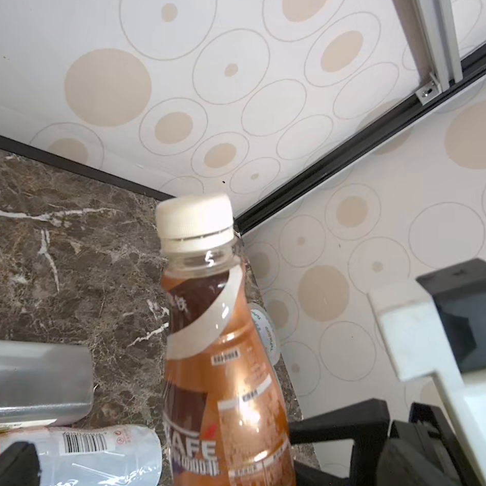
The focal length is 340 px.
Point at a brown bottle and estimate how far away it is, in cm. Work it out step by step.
Pixel: (225, 419)
Edge pixels: (165, 388), (273, 373)
Apparent size = √((273 - 165)² + (388 - 373)²) = 109 px
True size ≈ 4.8 cm
Depth = focal length × true size / apparent size = 340 × 4.8 / 109 = 15.0 cm
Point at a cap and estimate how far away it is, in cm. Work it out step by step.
Pixel: (194, 219)
Edge pixels: (156, 226), (232, 221)
Apparent size = √((232 - 156)² + (226 - 221)²) = 76 px
True size ≈ 3.0 cm
Depth = focal length × true size / apparent size = 340 × 3.0 / 76 = 13.4 cm
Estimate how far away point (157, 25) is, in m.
0.371
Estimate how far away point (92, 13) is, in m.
0.342
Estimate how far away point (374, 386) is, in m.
0.617
